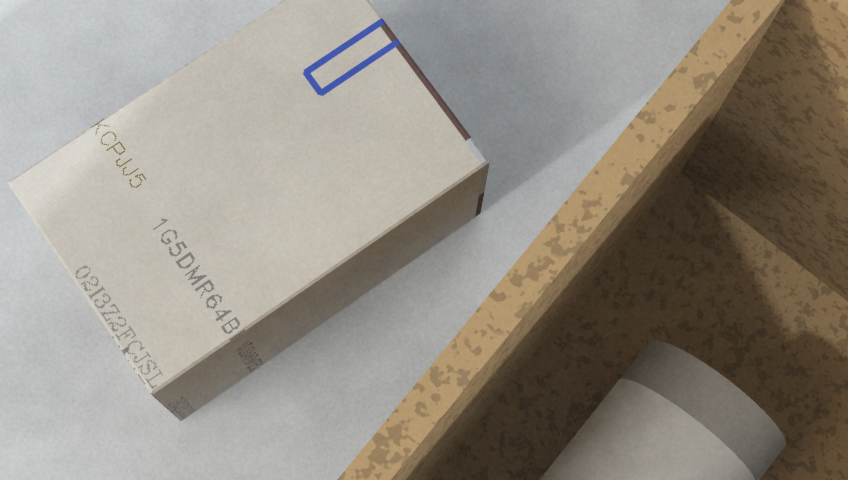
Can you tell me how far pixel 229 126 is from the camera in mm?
482

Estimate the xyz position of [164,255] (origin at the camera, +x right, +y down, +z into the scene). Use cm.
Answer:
(-7.4, 0.4, 47.3)

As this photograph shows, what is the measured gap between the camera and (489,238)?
21.26 inches

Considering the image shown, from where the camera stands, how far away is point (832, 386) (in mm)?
527

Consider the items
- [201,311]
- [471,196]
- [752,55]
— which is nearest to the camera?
[752,55]

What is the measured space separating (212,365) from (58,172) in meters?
0.07

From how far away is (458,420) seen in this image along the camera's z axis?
0.42 meters

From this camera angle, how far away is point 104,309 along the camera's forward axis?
18.47 inches

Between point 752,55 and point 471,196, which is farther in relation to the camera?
point 471,196

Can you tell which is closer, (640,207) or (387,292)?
(640,207)

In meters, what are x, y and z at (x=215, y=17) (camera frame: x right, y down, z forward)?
(-0.070, -0.074, 0.556)

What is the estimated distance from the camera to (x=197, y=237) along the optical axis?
0.47m

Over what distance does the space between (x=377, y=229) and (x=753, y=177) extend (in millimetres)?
116

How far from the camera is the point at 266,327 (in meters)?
0.48

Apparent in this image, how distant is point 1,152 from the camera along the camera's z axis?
1.787 feet

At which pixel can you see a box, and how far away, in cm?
(255, 194), 47.7 cm

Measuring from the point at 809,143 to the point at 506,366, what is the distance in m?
0.10

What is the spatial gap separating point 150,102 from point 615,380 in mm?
169
